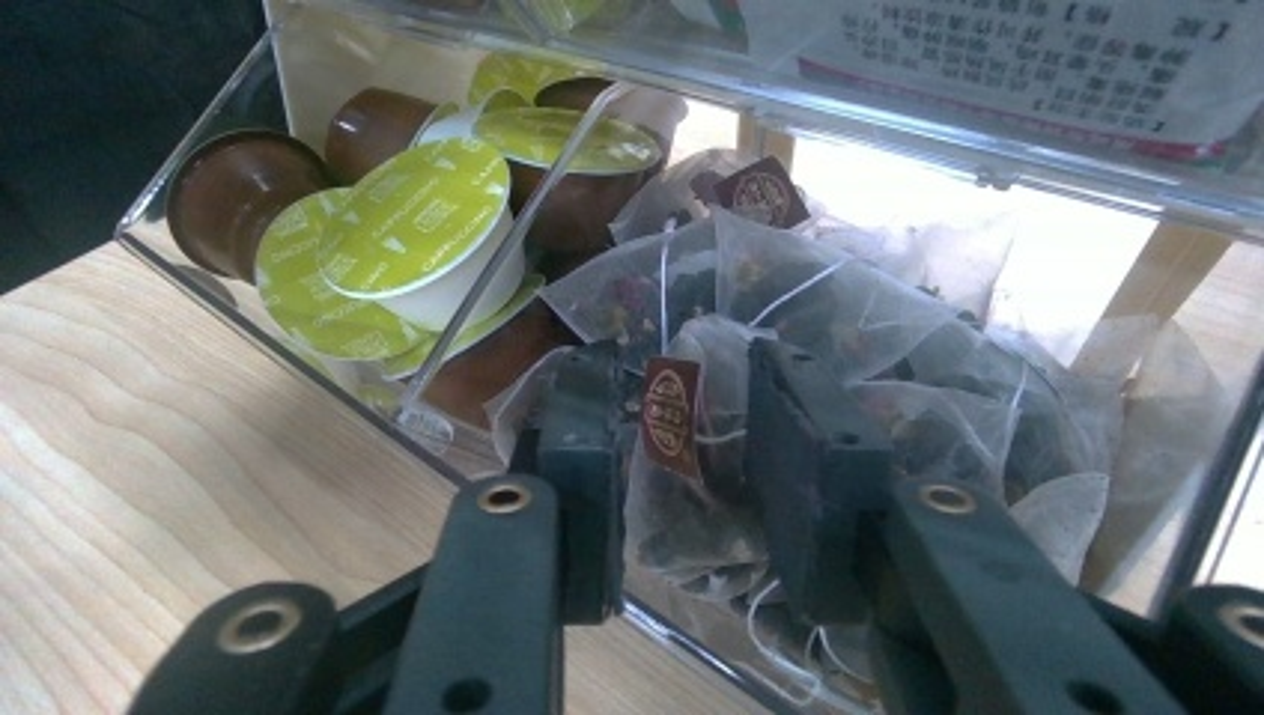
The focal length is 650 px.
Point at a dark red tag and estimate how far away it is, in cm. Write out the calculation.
Location: (672, 406)
Edges: (670, 358), (670, 469)
Apparent span = 469 − 358 = 111 px
Actual span ≈ 1.7 cm
Depth = focal length × actual span ÷ apparent span = 650 × 1.7 ÷ 111 = 10.0 cm
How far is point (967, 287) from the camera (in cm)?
15.2
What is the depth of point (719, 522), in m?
0.116
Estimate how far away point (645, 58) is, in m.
0.129
